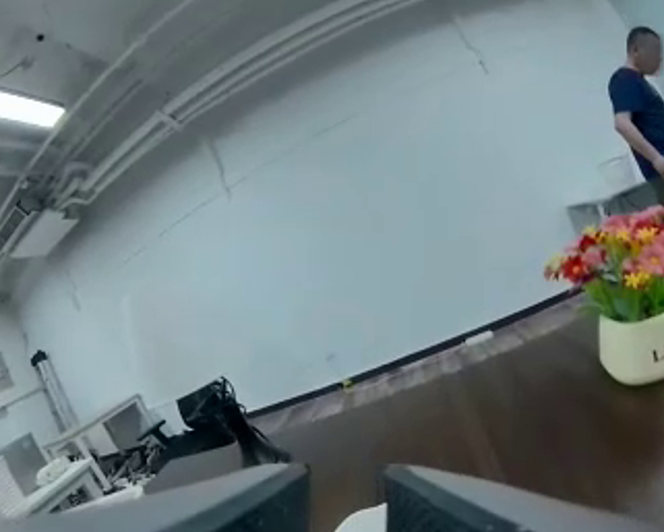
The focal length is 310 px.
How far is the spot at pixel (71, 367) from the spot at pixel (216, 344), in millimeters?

~2605 mm

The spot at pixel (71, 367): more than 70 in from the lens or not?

yep

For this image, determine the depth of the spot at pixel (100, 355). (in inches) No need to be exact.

~130 in

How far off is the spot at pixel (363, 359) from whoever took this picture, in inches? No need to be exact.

~104 in

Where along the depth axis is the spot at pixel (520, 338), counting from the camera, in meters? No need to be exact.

~2.01 m

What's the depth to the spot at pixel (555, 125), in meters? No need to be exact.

~2.16 m

